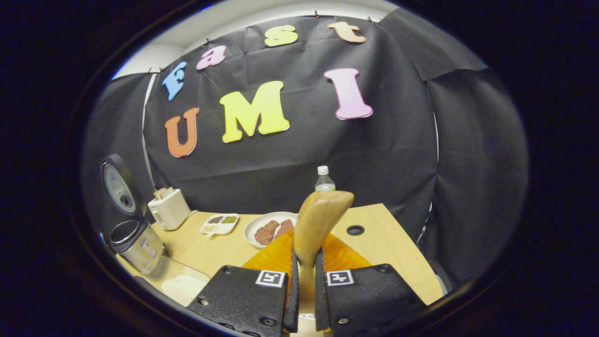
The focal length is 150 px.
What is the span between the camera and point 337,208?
0.300 ft

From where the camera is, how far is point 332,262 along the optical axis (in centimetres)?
8.4

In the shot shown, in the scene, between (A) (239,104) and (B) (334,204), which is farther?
(A) (239,104)

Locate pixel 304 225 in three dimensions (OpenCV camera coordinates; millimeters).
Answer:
(2, 41, 94)

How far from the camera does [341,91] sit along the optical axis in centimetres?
57.0

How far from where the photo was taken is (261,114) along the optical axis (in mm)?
653

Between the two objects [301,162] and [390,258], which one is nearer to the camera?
[390,258]

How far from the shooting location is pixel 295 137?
0.649 meters

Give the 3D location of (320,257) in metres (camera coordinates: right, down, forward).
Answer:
(0.014, 0.069, 0.089)

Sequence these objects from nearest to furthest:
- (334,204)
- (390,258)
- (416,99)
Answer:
(334,204)
(390,258)
(416,99)

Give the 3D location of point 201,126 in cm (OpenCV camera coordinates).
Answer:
(-54.8, -28.4, 66.1)

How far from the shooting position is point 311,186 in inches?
27.00

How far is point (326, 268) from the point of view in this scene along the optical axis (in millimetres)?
78

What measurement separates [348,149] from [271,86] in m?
0.509

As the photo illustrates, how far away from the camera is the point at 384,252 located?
0.285 meters

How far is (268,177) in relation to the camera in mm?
695

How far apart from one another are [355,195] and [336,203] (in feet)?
2.090

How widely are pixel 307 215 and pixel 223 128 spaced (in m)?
0.756

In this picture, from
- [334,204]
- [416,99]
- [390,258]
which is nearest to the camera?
[334,204]

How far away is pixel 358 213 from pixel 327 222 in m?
0.475

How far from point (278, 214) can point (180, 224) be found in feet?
1.652

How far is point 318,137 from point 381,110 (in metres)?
0.332

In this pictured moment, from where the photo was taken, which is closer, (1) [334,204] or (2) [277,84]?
(1) [334,204]
